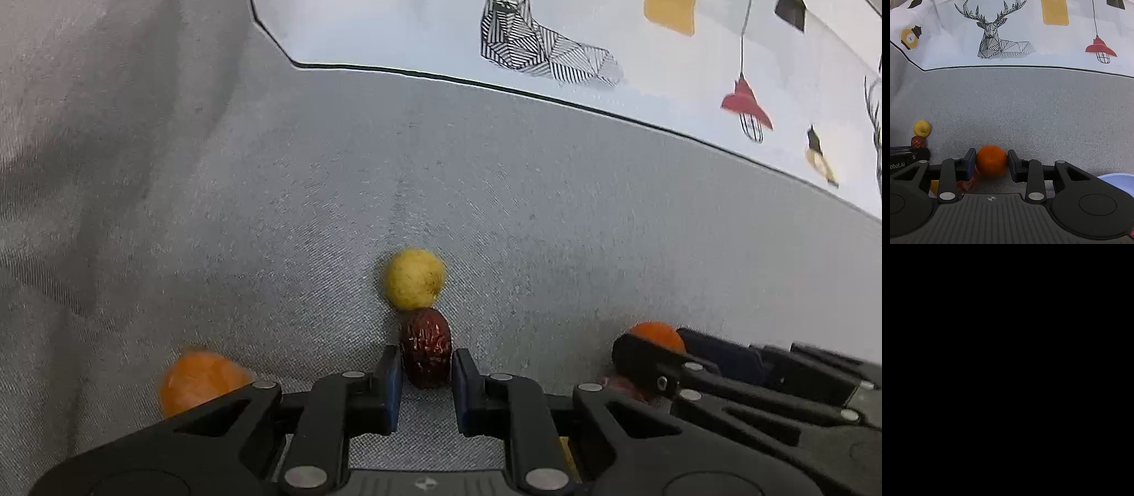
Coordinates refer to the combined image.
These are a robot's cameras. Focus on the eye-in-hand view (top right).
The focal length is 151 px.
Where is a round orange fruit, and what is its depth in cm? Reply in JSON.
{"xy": [991, 159], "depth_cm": 13.7}
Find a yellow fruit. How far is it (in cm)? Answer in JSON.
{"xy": [922, 128], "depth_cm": 20.6}
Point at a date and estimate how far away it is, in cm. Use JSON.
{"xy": [918, 141], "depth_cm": 19.3}
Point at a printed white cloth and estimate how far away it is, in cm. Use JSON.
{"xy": [1054, 49], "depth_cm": 27.5}
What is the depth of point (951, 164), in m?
0.094
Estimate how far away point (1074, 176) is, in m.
0.075
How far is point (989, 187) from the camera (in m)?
0.160
